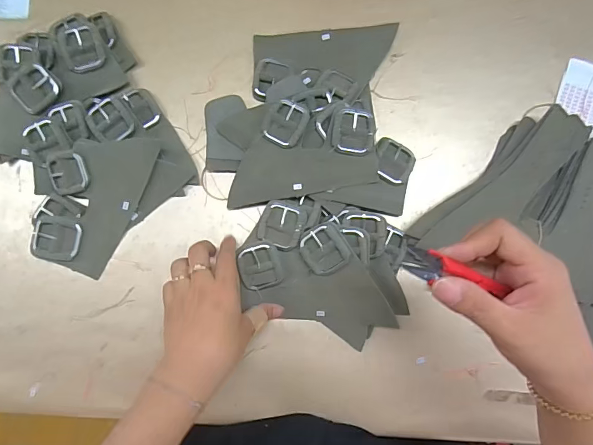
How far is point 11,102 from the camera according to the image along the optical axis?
43.6cm

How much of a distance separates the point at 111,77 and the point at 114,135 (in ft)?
0.234

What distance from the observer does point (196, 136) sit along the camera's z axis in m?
0.451

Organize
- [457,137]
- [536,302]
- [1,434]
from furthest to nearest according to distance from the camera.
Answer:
[1,434] > [457,137] > [536,302]

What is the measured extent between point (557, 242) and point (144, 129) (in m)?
0.444

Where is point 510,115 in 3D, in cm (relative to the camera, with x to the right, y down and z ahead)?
(23.9, -11.9, 44.4)

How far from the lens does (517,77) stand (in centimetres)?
44.7

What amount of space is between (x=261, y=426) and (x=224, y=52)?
0.406 metres

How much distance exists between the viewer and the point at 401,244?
427 millimetres

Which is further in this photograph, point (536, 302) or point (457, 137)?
point (457, 137)

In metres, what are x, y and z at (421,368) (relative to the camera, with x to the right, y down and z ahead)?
(0.132, 0.154, 0.424)

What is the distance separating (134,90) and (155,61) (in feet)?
0.145

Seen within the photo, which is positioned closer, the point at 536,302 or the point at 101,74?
the point at 536,302

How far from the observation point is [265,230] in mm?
416

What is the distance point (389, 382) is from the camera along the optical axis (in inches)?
16.69

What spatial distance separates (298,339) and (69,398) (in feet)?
0.794

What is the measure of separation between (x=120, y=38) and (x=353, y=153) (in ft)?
0.977

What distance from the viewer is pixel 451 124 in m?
0.445

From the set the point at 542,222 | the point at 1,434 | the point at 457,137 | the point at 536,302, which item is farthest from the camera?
the point at 1,434

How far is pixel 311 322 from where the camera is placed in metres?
0.427

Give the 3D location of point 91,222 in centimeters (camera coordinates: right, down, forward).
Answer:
(-22.1, 0.0, 43.5)

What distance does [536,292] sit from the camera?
242mm

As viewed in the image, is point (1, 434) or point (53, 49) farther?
point (1, 434)
